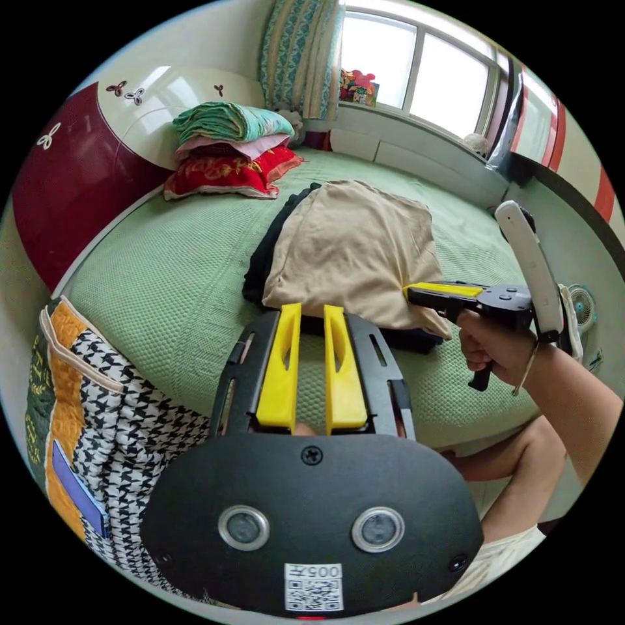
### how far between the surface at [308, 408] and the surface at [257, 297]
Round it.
12 cm

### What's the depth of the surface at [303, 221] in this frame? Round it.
21 cm

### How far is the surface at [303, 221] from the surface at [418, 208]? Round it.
22 cm

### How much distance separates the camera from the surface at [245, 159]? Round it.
34 cm

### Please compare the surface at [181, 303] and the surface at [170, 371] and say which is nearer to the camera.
the surface at [170, 371]

